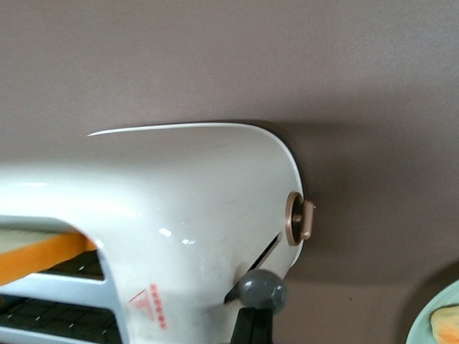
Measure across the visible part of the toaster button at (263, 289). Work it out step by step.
True size ≈ 2.3 cm
Endpoints: (237, 284), (285, 294)
Apparent size = √((285 − 237)² + (294 − 284)²) = 49 px
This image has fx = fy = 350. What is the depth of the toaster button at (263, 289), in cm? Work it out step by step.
Distance from the camera = focal length × true size ÷ apparent size = 350 × 2.3 ÷ 49 = 16.4 cm
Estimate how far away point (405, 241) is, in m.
0.281
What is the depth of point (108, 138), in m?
0.254
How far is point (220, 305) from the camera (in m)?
0.161
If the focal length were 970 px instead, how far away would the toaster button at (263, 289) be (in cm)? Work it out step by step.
Distance from the camera = focal length × true size ÷ apparent size = 970 × 2.3 ÷ 49 = 45.5 cm
